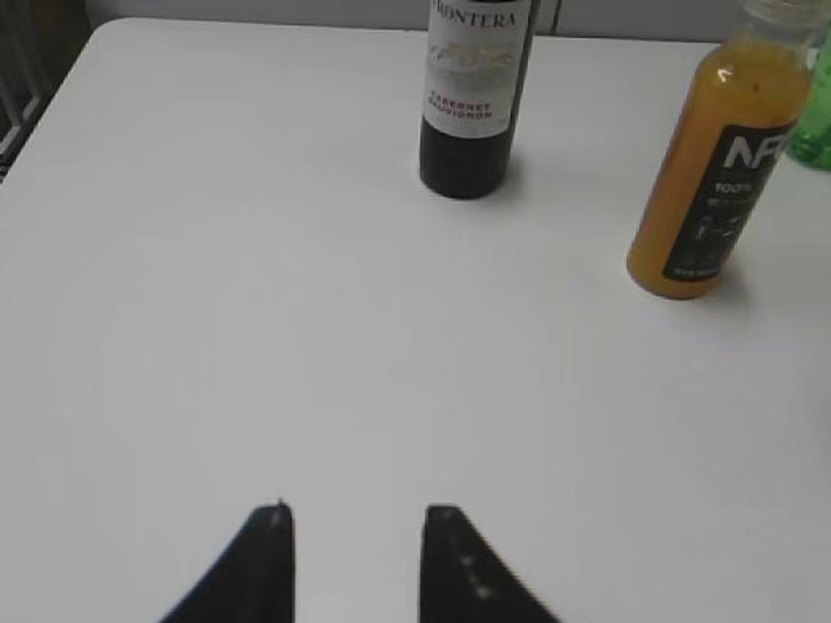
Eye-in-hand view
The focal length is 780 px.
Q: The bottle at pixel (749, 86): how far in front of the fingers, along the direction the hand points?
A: Roughly 28.0 centimeters
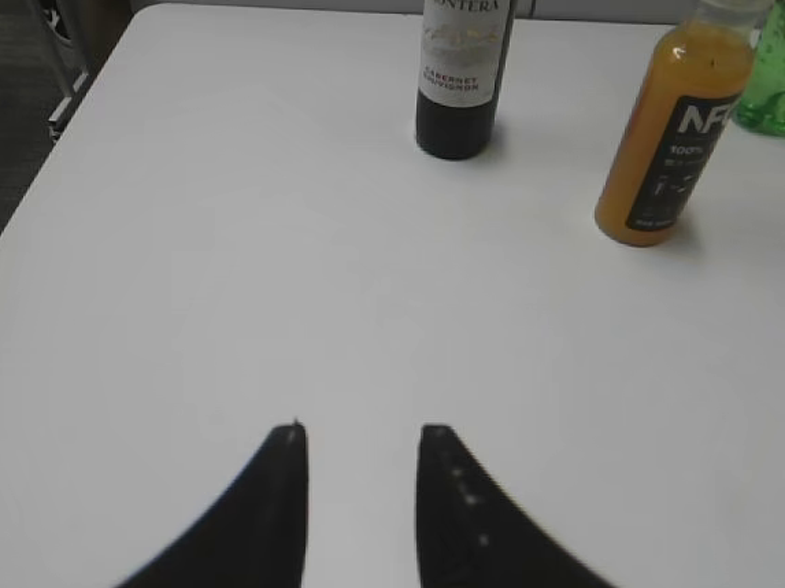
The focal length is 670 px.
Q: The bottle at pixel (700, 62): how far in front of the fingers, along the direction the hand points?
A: Roughly 28.0 centimeters
